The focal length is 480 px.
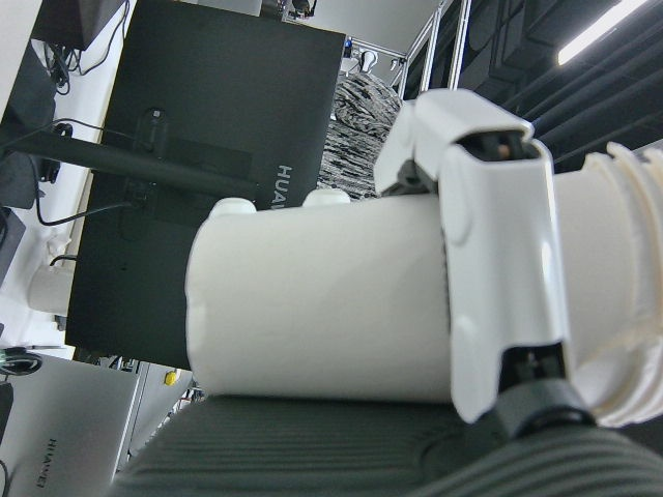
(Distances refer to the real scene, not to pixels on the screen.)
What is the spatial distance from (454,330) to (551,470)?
0.029m

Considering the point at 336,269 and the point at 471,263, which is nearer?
the point at 471,263

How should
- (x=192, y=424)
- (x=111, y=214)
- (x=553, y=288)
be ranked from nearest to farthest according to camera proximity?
(x=553, y=288) < (x=192, y=424) < (x=111, y=214)

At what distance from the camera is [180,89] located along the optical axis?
69.9cm

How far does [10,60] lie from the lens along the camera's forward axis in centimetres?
48.2

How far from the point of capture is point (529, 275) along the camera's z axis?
0.261 feet

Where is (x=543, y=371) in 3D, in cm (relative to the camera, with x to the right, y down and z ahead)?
(3.5, 2.0, 7.9)

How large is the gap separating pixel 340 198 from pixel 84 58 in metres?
0.832

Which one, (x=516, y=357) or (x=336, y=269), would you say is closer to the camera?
(x=516, y=357)

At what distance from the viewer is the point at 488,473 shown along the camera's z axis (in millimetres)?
70

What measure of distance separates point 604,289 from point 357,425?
0.060m

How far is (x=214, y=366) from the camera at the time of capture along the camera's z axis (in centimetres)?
11.2

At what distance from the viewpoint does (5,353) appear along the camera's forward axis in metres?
0.606

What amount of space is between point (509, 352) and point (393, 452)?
29 millimetres

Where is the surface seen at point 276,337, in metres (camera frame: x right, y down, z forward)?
(-0.013, 0.019, 0.108)

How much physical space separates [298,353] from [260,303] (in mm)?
14

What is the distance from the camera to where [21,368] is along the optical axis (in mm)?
629

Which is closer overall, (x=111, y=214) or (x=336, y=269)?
(x=336, y=269)

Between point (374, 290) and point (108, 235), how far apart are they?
2.224 feet

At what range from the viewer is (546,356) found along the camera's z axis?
0.262ft

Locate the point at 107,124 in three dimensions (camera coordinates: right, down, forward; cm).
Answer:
(-33.0, -18.6, 70.2)

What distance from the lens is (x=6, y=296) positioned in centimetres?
72.1

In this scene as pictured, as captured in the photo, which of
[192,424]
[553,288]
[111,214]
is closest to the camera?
[553,288]
